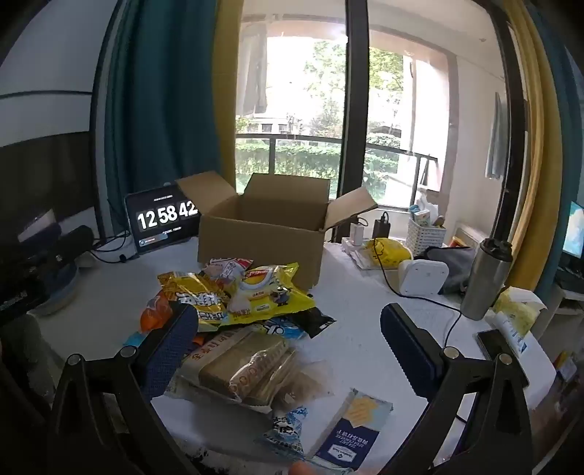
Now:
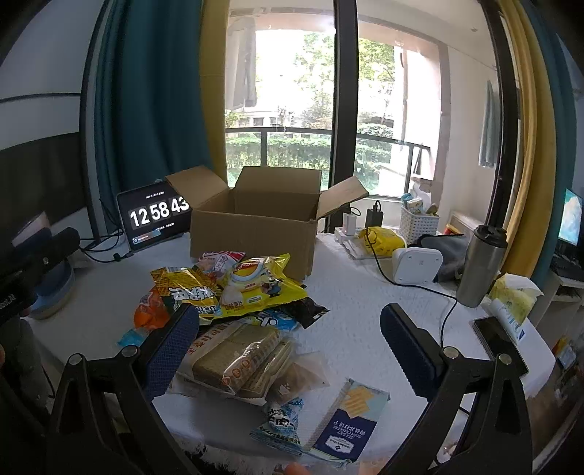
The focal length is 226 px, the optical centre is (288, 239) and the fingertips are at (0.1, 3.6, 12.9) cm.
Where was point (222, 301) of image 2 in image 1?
[230, 309]
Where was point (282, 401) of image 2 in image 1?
[287, 410]
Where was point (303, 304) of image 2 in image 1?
[310, 314]
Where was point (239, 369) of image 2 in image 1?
[246, 377]
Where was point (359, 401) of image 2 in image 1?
[363, 411]
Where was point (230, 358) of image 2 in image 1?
[236, 365]
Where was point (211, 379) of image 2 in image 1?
[218, 385]
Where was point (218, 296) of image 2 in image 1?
[225, 302]
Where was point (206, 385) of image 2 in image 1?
[211, 391]
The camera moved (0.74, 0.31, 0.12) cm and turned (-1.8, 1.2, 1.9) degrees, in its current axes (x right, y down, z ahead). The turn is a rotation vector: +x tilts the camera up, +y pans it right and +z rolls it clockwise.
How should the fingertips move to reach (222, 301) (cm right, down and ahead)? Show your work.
In image 1: (230, 309)
Lens distortion: small
With the camera's turn undone = (230, 309) rotated by (1.8, -1.2, -1.9) degrees = (228, 304)
Parallax in x = 228 - 222 = 6 px, too small to triangulate
Depth by eye ≈ 28.4 cm
Right of the camera ≈ -8.8 cm
Down from the camera ≈ 8.3 cm
Offset = (right, down, depth) - fingertips = (-8.8, 8.3, 28.4) - (0.1, 3.6, 12.9) = (-8.9, 4.7, 15.5) cm
Between the fingers? no
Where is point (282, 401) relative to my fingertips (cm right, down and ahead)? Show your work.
In image 1: (287, 410)
Lens distortion: too large to triangulate
Depth by eye ≈ 19.8 cm
Right of the camera ≈ -0.6 cm
Down from the camera ≈ 17.5 cm
Offset = (right, down, depth) - fingertips = (-0.6, 17.5, 19.8) - (0.1, 3.6, 12.9) = (-0.7, 13.9, 6.9) cm
Between the fingers? no
